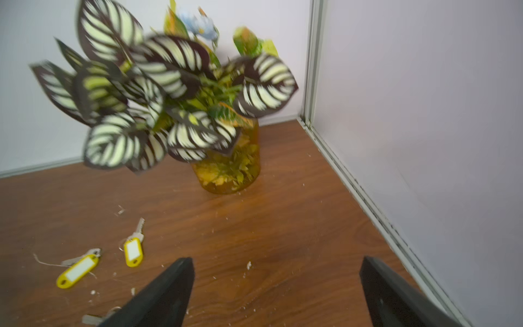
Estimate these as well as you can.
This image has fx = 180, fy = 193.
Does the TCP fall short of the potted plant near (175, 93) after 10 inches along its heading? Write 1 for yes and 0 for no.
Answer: 0
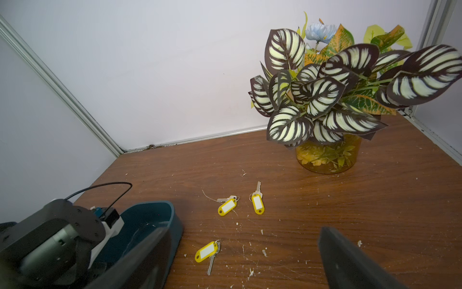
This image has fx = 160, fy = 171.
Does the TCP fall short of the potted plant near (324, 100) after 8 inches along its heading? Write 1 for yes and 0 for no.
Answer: 0
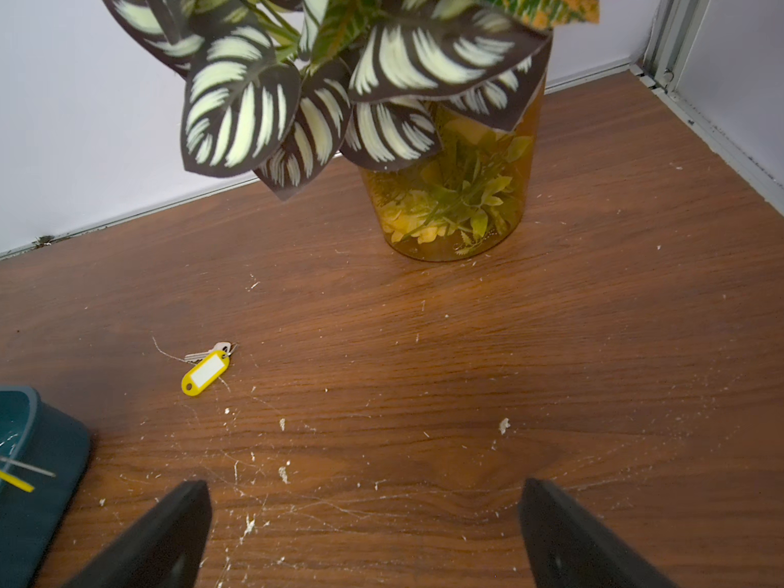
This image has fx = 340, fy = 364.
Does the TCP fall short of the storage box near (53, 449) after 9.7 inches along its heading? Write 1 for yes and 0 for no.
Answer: 0
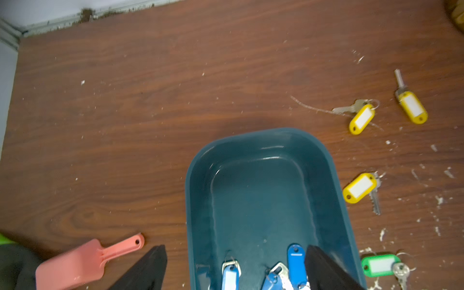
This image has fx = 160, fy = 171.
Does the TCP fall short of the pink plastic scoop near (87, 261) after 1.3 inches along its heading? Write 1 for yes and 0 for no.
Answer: 1
